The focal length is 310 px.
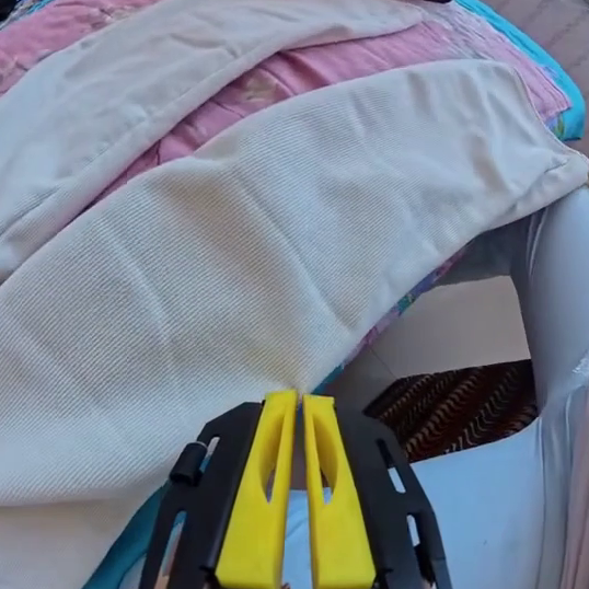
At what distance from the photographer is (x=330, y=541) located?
0.176 ft

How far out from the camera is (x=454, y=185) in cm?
25.8

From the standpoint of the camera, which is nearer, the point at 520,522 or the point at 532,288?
the point at 520,522

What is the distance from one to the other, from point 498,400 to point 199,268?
1.323 ft

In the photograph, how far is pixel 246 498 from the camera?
66 millimetres

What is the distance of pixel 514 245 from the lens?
39.4 centimetres

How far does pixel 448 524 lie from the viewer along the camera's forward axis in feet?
0.507

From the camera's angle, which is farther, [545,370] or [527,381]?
[527,381]

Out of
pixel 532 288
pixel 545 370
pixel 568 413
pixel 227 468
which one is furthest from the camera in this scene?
pixel 532 288

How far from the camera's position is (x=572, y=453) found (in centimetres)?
15.3

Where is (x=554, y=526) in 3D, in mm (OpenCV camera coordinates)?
(183, 141, 121)

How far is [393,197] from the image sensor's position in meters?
0.224

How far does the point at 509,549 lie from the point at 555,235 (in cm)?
37.5

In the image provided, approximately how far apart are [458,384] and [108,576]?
0.548 metres

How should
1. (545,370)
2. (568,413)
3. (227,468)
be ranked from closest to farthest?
(227,468) → (568,413) → (545,370)

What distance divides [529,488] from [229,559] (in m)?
0.237

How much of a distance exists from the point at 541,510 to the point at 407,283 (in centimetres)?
19.9

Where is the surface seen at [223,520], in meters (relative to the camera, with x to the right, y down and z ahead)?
(-0.018, 0.052, 0.059)

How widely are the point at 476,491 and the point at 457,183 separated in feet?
0.865

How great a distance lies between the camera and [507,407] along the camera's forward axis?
318mm

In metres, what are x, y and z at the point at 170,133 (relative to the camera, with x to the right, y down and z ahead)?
(-0.099, -0.138, 0.234)

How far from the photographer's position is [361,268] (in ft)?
0.669

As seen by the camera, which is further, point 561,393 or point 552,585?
point 561,393
